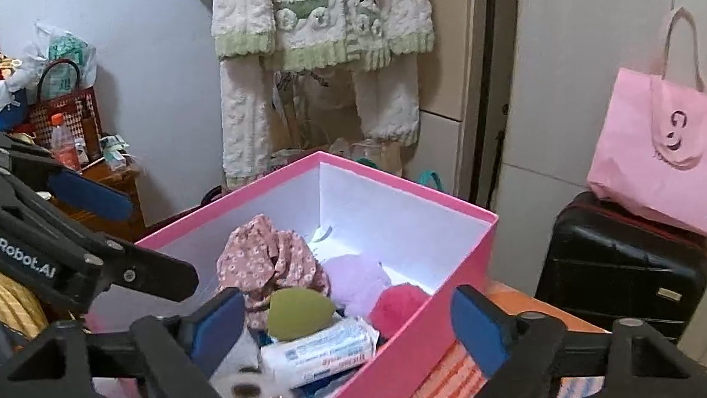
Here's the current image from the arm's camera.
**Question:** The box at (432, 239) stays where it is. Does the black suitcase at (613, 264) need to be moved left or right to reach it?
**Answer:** left

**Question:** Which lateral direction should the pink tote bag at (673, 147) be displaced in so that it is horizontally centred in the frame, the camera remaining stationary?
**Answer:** left

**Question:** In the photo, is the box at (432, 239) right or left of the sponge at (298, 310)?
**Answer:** right

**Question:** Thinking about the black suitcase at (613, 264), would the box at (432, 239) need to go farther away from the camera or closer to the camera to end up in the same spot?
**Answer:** farther

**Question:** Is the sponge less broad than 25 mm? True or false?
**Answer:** false

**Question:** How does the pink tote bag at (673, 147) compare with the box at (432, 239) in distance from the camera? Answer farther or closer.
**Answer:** farther

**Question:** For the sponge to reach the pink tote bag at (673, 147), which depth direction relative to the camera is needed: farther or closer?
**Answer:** farther

